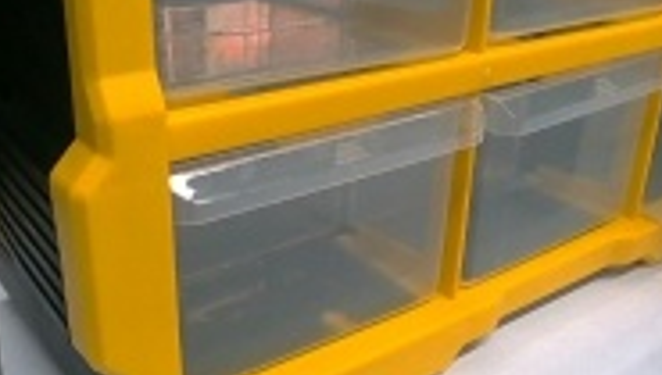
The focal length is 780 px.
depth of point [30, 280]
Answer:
25.5 cm.
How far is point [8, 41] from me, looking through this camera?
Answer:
21.9 cm.
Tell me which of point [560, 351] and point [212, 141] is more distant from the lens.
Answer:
Point [560, 351].
